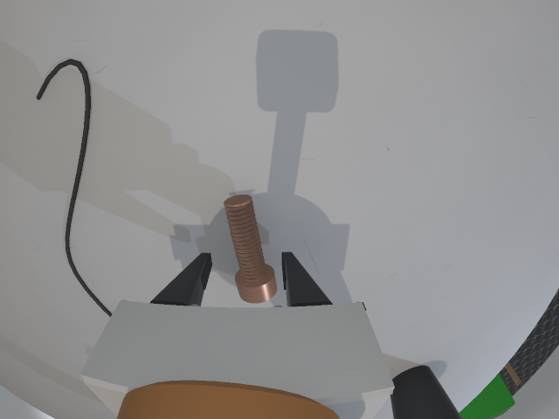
Measured from the camera, the cup at <421, 396> is 19.5 centimeters away.
Measured from the camera, point <331, 222> is 16.0 centimeters away.
Measured from the camera, the bolt at <249, 251> is 14.5 centimeters away.
